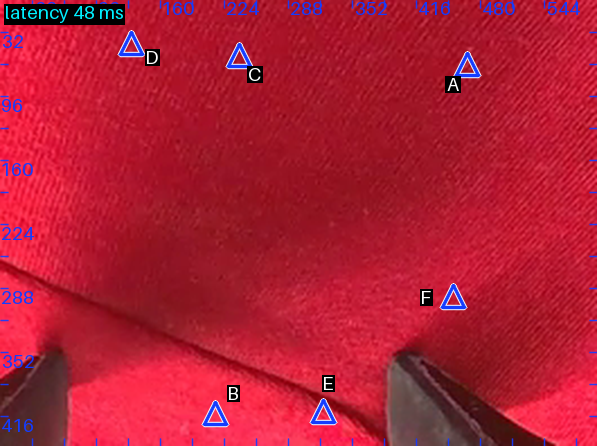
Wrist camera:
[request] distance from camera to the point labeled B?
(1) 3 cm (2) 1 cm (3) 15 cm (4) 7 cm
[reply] 3
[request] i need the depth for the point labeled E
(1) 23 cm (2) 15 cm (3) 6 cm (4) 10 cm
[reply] 2
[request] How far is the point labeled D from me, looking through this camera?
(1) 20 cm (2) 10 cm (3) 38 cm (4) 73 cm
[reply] 2
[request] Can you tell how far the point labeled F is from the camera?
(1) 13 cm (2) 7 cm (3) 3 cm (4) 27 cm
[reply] 1
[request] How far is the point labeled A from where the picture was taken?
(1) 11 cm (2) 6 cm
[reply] 1
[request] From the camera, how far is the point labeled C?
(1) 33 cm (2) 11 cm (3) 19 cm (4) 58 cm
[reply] 2
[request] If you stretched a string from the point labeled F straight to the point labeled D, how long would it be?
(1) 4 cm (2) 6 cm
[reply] 2
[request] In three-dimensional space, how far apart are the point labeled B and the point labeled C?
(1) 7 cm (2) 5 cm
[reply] 1
